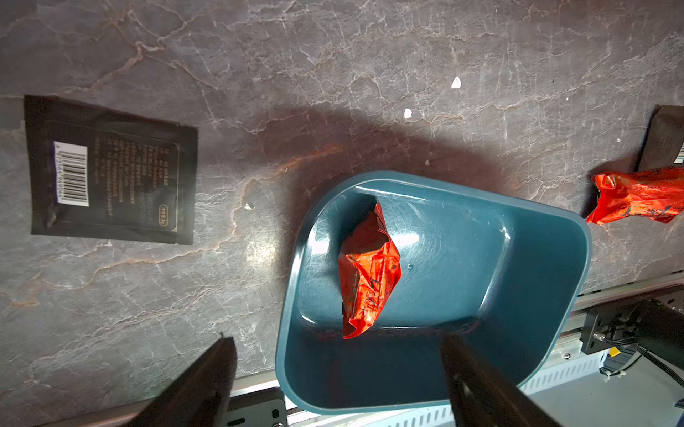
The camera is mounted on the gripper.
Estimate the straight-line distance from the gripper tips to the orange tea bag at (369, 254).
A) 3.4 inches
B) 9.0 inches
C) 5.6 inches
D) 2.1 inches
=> A) 3.4 inches
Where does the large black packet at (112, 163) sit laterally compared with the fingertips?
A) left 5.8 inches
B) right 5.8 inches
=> A) left 5.8 inches
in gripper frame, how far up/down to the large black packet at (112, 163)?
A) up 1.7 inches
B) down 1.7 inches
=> A) up 1.7 inches
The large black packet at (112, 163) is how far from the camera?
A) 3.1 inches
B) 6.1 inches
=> B) 6.1 inches
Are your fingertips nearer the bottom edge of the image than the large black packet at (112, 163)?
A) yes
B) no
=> A) yes
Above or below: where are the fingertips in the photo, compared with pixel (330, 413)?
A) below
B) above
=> B) above
